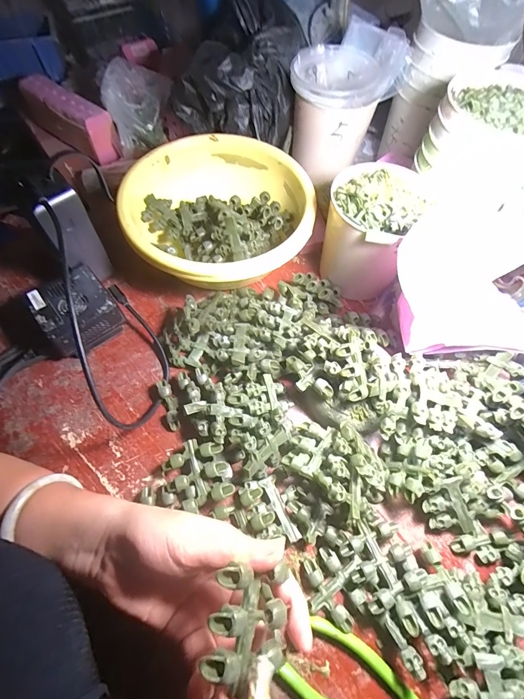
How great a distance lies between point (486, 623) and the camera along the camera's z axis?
10.37 inches

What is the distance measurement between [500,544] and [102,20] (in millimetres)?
974

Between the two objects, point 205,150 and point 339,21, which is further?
point 339,21

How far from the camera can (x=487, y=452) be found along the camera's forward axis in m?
0.325

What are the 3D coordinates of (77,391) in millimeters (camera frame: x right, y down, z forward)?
(-201, 46, 363)

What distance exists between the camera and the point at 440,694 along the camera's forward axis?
0.263 m

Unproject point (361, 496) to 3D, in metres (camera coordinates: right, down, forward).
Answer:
(0.088, 0.130, 0.295)

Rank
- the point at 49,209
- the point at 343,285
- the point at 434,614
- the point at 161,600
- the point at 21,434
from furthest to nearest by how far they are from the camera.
the point at 343,285 → the point at 21,434 → the point at 49,209 → the point at 434,614 → the point at 161,600

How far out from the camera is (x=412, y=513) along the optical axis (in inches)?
12.71

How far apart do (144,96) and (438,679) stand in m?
0.765

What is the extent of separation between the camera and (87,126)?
498 mm

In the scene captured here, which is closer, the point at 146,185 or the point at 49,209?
the point at 49,209

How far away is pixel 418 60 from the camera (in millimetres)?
411

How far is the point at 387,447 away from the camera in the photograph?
1.110ft

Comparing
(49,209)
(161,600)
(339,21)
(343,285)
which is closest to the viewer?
(161,600)

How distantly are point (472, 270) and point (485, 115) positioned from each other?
15.6cm

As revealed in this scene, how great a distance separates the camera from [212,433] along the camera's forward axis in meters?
0.315

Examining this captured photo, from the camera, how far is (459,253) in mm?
391

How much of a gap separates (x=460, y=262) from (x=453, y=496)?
0.263 metres

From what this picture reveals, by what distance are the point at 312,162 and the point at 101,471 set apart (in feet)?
1.608

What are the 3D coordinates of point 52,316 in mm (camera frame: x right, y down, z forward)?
(-219, -34, 349)

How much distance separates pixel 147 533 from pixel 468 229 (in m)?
0.428

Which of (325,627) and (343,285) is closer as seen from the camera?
(325,627)
